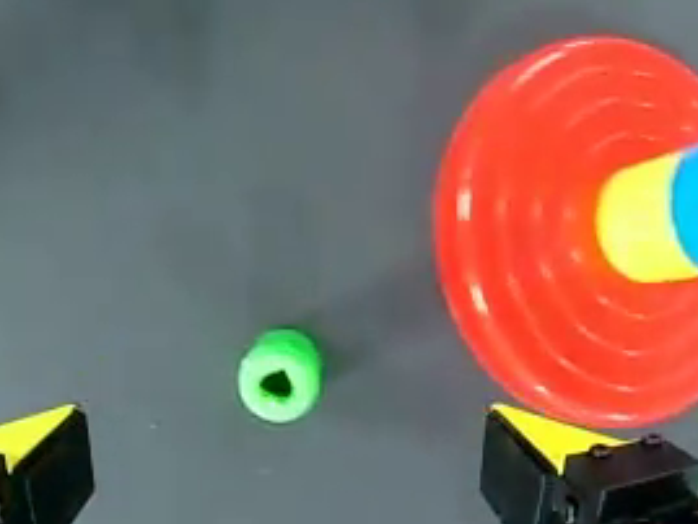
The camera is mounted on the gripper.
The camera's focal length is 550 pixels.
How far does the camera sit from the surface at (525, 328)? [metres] It's 0.196 m away.
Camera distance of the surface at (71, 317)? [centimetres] About 21.1 cm from the camera.
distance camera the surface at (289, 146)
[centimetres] Roughly 21.8 cm from the viewpoint.
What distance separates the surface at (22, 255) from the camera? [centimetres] Estimated at 21.1 cm.
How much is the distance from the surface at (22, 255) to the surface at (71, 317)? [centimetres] It's about 3.7 cm.
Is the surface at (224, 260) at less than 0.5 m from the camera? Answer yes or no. Yes
